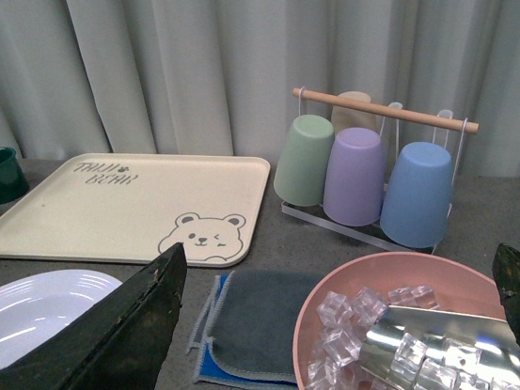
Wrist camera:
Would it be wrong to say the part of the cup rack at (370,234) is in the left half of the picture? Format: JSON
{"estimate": "yes"}
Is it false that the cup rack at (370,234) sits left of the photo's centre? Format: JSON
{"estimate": "yes"}
